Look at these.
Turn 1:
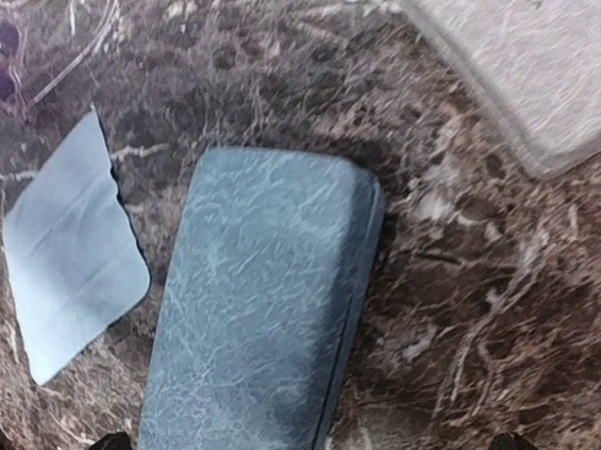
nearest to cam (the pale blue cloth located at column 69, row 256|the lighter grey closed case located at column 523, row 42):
The lighter grey closed case
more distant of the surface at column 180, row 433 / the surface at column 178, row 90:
The surface at column 178, row 90
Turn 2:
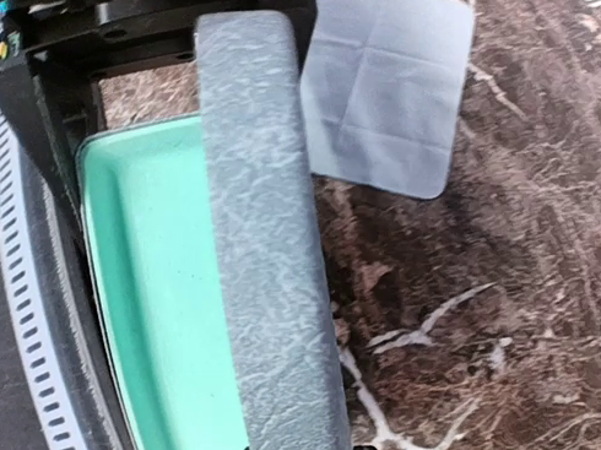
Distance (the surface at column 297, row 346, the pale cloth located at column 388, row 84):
7.8 inches
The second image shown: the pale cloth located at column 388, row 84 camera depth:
9.1 inches
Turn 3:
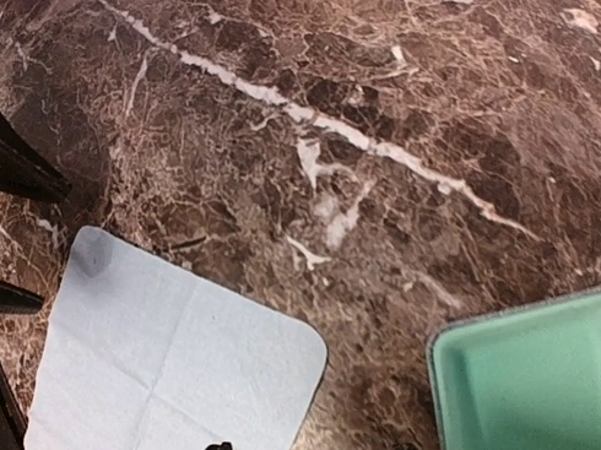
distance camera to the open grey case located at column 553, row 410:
4.3 inches
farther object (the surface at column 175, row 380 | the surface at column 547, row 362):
The surface at column 175, row 380
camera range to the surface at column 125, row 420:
6.2 inches
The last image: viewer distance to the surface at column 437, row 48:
5.9 inches
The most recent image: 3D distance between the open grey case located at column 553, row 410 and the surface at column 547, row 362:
0.7 inches
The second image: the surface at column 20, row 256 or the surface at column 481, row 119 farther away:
The surface at column 20, row 256
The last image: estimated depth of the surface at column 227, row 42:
7.2 inches
